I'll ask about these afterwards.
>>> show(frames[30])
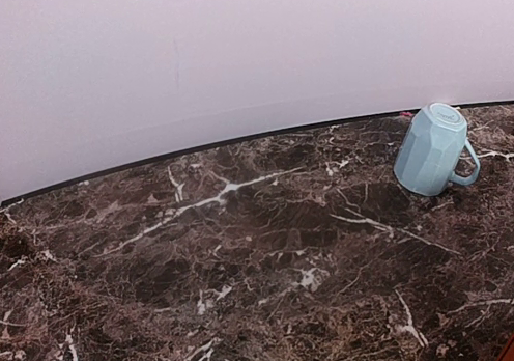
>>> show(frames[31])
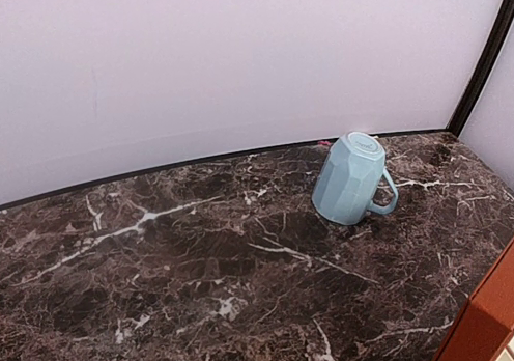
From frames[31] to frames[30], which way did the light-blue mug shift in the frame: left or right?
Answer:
right
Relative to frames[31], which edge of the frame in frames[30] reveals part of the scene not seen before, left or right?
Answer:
left
